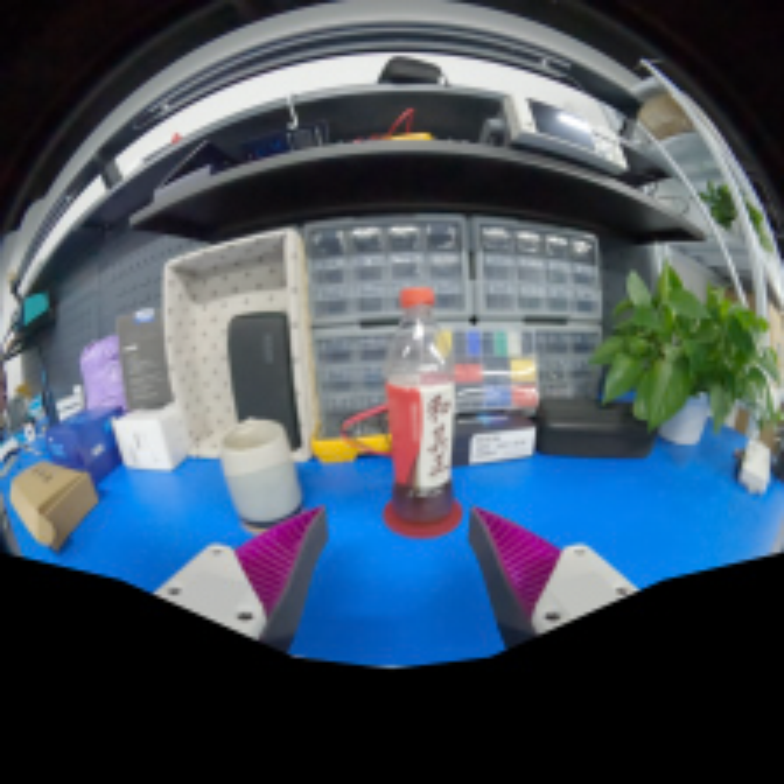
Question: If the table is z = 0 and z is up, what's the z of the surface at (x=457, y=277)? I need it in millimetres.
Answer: 274 mm

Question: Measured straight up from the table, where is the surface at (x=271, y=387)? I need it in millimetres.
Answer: 121 mm

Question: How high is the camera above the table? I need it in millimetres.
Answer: 214 mm

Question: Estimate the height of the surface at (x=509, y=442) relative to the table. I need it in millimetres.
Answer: 31 mm

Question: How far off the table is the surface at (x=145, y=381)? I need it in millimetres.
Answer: 143 mm

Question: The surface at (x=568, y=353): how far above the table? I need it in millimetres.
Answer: 140 mm

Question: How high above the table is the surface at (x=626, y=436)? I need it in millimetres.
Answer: 43 mm

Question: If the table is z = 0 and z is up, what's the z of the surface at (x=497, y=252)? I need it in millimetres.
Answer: 321 mm

